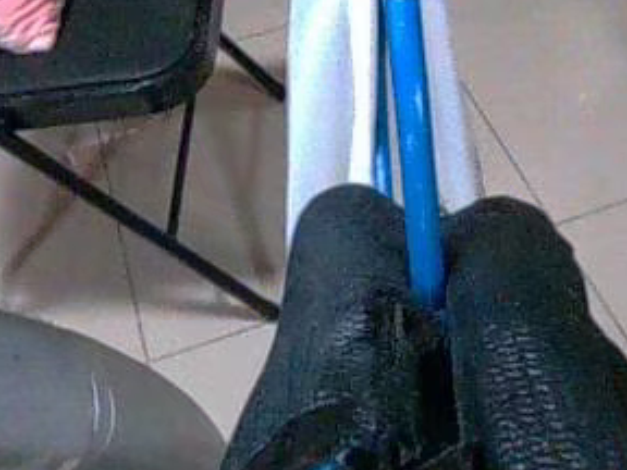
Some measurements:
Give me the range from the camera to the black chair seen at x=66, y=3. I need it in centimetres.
96.8

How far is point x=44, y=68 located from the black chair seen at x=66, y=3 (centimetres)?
10.3

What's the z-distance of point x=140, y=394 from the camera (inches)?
20.1

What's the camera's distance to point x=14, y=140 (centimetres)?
92.3

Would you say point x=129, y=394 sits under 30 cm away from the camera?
no

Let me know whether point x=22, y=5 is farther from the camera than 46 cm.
yes

